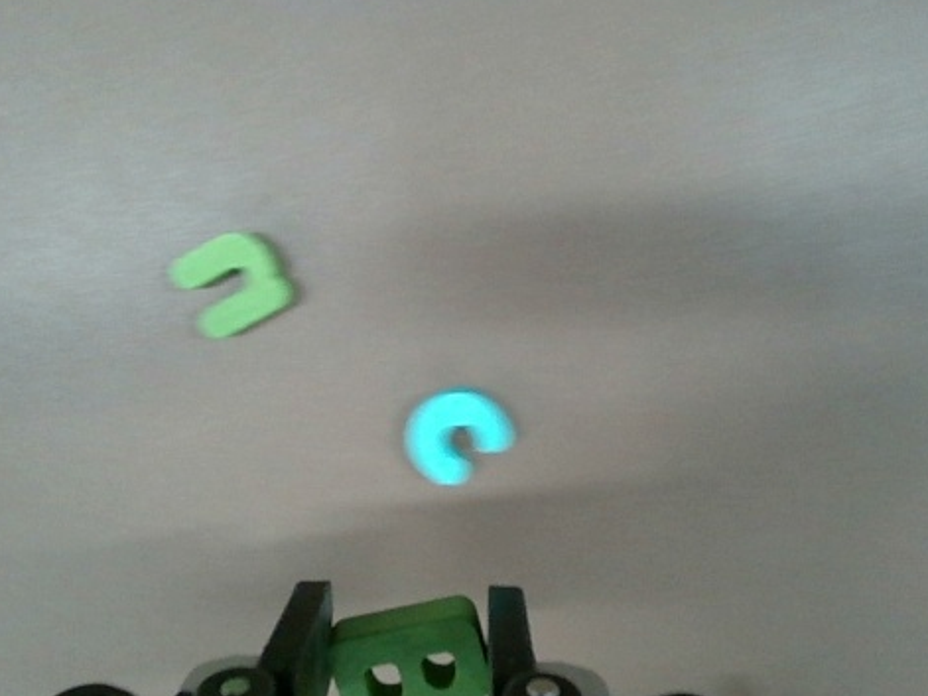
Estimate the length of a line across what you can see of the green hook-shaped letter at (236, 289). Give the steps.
Physical span ≈ 2.5 cm
Edge pixels: (211, 238), (255, 327)
Apparent span = √((255 − 211)² + (327 − 238)²) = 99 px
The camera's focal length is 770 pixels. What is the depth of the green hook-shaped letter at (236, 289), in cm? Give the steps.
Distance from the camera = focal length × physical span ÷ apparent span = 770 × 2.5 ÷ 99 = 19.4 cm
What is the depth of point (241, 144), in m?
0.195
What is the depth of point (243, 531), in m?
0.211
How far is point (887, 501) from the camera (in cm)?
21.3
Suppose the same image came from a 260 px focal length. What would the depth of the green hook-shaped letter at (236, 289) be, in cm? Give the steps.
Distance from the camera = focal length × physical span ÷ apparent span = 260 × 2.5 ÷ 99 = 6.6 cm
